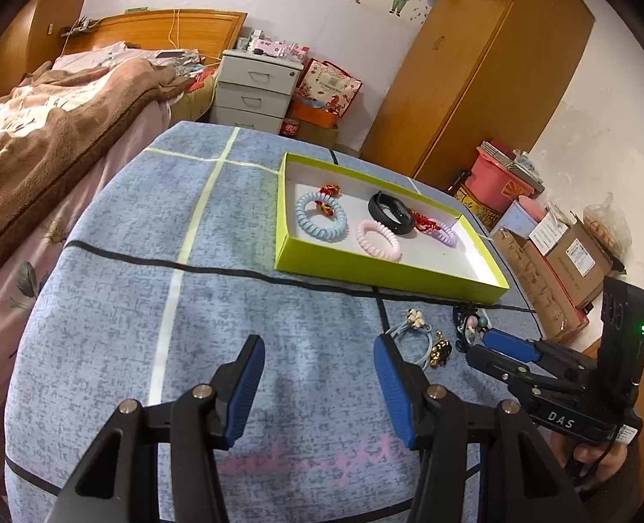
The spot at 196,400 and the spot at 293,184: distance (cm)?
26.1 centimeters.
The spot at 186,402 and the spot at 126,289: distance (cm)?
11.0 centimeters.
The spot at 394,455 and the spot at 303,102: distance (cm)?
164.4 centimeters.
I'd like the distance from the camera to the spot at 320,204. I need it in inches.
10.3 inches.
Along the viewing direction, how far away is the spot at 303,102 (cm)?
136.6 centimeters.
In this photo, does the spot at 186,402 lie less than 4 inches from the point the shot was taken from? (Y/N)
Y.
